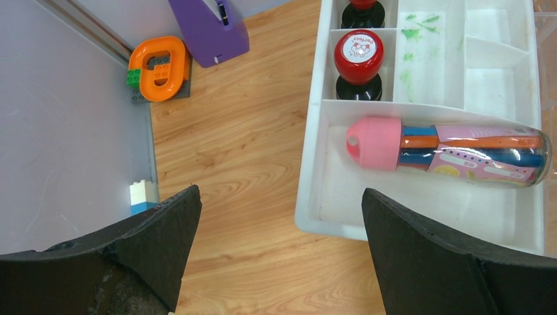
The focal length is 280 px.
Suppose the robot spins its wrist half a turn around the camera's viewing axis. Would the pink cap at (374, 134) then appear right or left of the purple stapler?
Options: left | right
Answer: left
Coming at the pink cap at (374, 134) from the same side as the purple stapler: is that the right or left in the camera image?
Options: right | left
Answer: left
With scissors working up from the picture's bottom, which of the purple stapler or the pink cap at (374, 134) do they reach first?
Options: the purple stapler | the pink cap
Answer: the pink cap
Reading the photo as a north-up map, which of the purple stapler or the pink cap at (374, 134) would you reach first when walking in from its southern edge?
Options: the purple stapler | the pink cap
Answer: the pink cap
